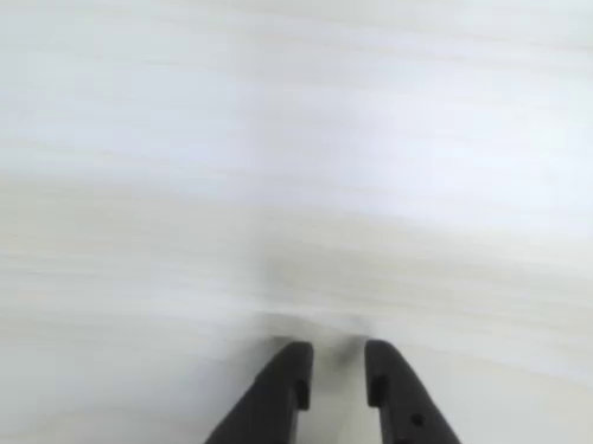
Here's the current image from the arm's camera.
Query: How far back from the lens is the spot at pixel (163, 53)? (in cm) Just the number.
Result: 13.2
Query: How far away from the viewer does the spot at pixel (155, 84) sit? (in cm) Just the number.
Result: 13.3
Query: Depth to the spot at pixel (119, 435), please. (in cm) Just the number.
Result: 13.4
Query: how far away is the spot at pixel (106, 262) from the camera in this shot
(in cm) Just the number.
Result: 13.3
